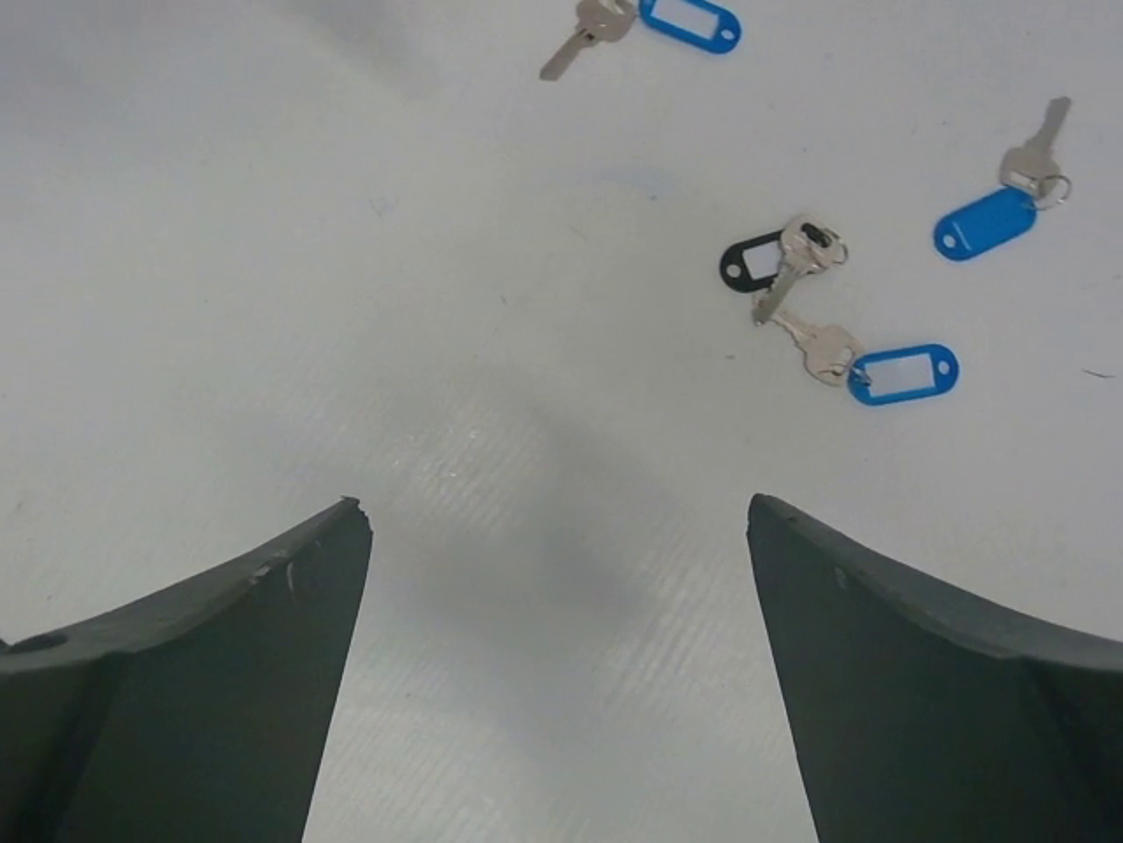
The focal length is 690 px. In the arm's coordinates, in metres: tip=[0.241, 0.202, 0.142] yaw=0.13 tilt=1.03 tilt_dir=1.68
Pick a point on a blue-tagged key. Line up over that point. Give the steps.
Blue-tagged key: pixel (1004, 215)
Where the gripper would land: (552, 521)
Error right in the picture ≈ 0.199 m
Error up in the picture ≈ 0.130 m
Picture right, in the arm's axes = (cos(yaw), sin(yaw)) = (cos(0.13), sin(0.13)) = (0.992, 0.130)
Picture up, in the arm's axes = (-sin(yaw), cos(yaw)) = (-0.130, 0.992)
Move = error right · picture right + error up · picture up = 0.199 · (0.992, 0.130) + 0.130 · (-0.130, 0.992) = (0.181, 0.155) m
Target = tip + move = (0.241, 0.202) + (0.181, 0.155) = (0.422, 0.357) m
Length of the move = √(0.181² + 0.155²) = 0.238 m
Already lined up (within 0.02 m)? 0.238 ≥ 0.02, so no
